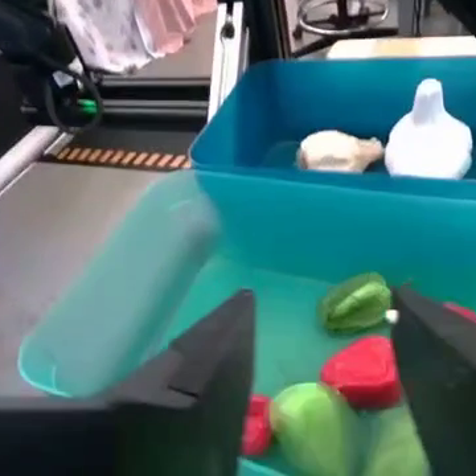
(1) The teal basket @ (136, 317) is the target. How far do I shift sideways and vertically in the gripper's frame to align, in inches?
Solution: It's 3.2 in left and 2.3 in down in the gripper's frame.
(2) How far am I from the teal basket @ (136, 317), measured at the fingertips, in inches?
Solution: Distance is 5.4 in.
